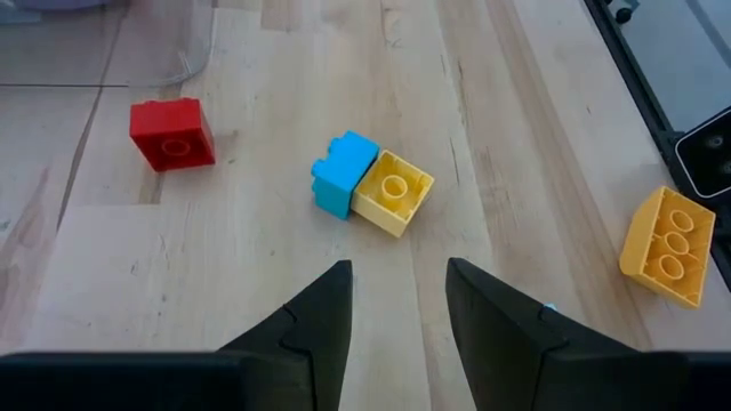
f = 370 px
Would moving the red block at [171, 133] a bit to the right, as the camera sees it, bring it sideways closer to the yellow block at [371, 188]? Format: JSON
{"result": "yes"}
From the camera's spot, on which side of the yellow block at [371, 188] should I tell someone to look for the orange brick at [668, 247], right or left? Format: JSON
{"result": "right"}
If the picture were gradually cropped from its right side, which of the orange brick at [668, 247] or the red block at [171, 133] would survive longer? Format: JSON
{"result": "the red block"}
